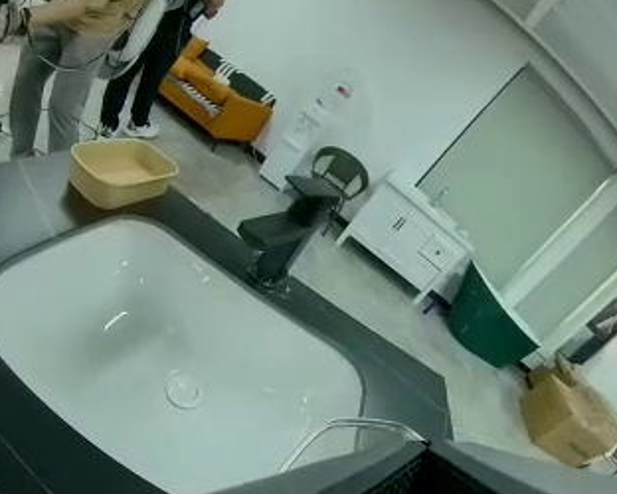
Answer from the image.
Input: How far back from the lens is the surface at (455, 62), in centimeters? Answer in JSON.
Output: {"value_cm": 257}
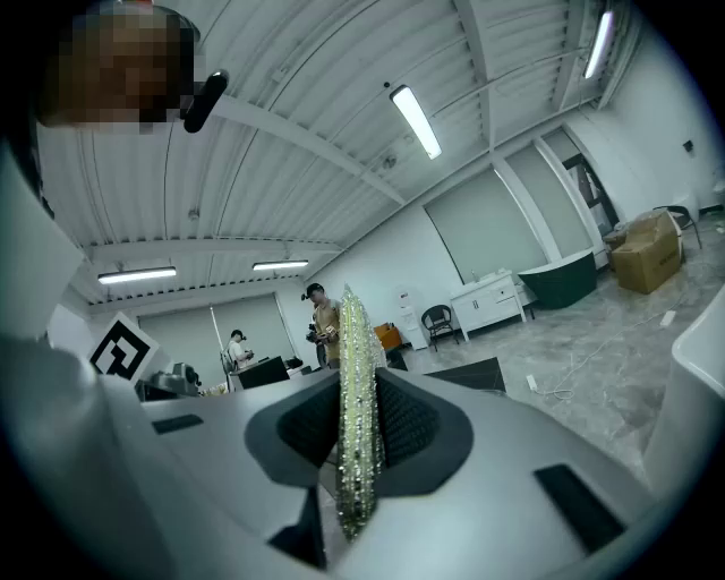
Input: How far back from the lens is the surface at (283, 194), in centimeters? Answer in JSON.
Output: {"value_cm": 200}
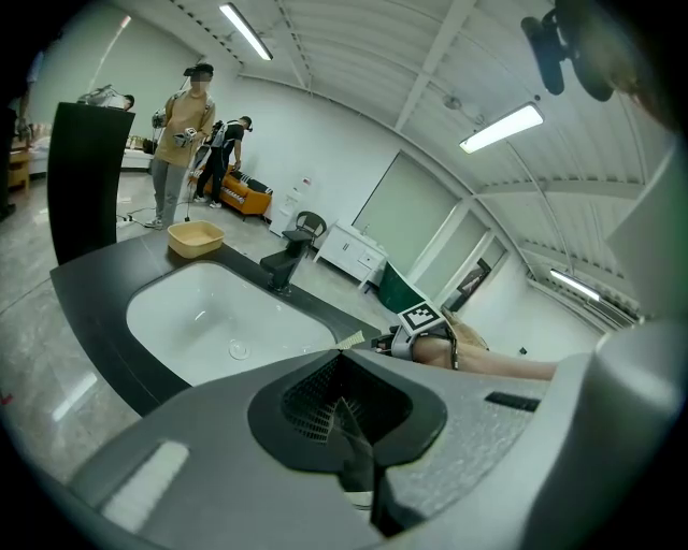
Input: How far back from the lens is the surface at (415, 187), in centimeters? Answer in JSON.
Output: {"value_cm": 283}
